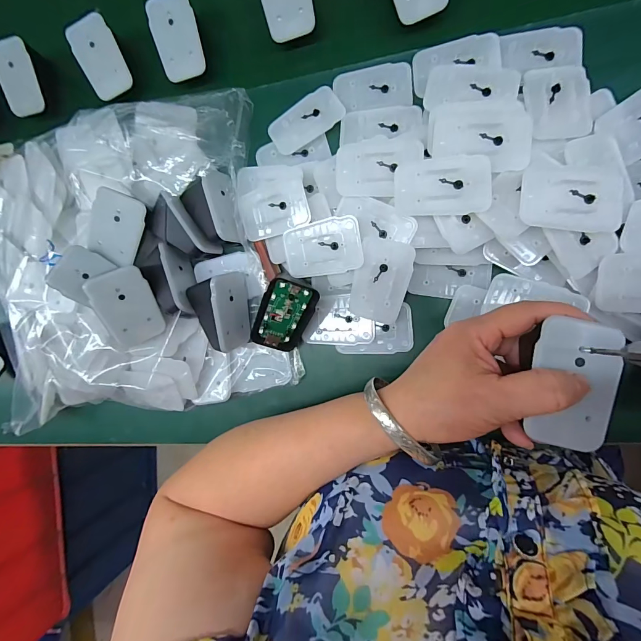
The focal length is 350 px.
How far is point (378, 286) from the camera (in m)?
0.293
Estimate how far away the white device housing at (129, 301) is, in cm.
30.2
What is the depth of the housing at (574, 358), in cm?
19.3
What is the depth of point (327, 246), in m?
0.299
